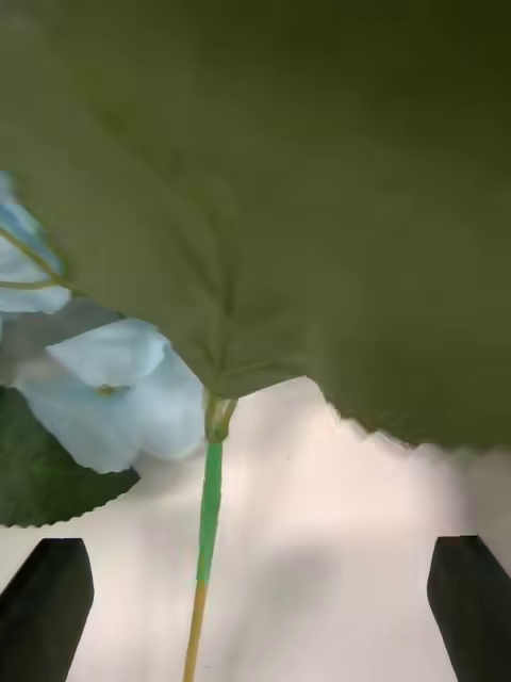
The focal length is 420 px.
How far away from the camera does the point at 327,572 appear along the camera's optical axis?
148 mm

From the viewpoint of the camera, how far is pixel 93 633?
0.460 ft

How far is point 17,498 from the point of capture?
0.10 m

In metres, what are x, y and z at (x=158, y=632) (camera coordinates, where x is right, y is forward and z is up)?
(-0.032, 0.143, -0.100)

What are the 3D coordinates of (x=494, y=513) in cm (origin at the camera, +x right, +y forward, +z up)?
(9.1, 15.4, -6.3)

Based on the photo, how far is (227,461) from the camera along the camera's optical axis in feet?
0.46

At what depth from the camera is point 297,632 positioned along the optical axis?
148 millimetres

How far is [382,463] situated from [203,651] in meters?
0.09

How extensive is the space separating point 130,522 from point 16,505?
0.04 m

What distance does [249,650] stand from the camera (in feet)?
0.48

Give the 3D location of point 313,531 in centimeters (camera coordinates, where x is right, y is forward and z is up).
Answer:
(2.2, 14.6, -6.6)

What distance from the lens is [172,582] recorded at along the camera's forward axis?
0.466 feet

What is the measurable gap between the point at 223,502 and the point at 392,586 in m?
0.07

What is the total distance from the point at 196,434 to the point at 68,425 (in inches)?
1.57

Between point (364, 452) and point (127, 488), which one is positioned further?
point (364, 452)

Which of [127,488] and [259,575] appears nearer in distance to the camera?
[127,488]

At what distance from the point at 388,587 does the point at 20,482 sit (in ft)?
0.42

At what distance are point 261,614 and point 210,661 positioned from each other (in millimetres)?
24

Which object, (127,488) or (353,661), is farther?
(353,661)

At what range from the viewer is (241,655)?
14.7cm

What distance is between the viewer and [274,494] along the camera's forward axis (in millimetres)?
144
